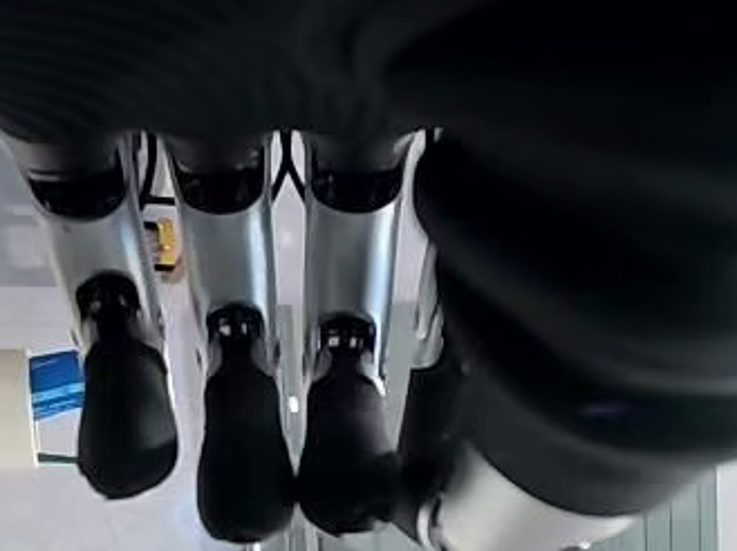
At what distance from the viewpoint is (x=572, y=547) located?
107 mm

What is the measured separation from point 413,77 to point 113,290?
0.275 ft

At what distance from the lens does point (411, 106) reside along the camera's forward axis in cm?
6.9

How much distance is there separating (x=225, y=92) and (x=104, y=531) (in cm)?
67.3

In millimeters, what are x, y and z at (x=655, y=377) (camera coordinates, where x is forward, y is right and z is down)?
(66, 26, 10)

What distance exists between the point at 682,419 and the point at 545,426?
0.044ft

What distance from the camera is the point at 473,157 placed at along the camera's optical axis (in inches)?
2.64

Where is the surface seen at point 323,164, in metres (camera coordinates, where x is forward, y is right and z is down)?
(0.132, -0.008, -0.019)

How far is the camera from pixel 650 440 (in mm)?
73

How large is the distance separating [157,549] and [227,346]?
61.5 centimetres

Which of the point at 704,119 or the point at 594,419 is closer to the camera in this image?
the point at 704,119

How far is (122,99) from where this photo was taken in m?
0.084

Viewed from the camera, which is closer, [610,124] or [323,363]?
[610,124]

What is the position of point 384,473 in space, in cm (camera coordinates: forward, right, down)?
(12.9, 0.3, 3.7)

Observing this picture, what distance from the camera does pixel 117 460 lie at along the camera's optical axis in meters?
0.117

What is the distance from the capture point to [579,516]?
0.311 ft

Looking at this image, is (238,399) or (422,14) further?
(238,399)

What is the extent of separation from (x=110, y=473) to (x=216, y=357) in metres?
0.036

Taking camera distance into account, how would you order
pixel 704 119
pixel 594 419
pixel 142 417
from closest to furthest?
pixel 704 119 → pixel 594 419 → pixel 142 417

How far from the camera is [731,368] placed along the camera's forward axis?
0.207 ft

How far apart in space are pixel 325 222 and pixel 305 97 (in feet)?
0.192

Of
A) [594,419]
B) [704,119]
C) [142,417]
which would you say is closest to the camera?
[704,119]

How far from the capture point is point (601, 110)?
5.5 cm
